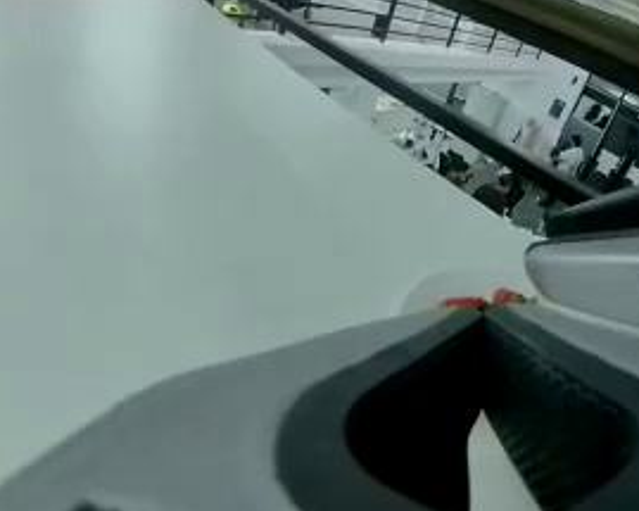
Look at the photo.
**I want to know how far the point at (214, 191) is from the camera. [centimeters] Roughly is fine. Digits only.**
34

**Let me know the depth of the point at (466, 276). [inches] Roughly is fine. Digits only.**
11

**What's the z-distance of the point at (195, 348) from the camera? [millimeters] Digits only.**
238

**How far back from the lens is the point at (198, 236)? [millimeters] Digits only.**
301

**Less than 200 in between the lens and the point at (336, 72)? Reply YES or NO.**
YES.

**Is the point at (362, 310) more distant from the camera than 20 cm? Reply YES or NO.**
YES.

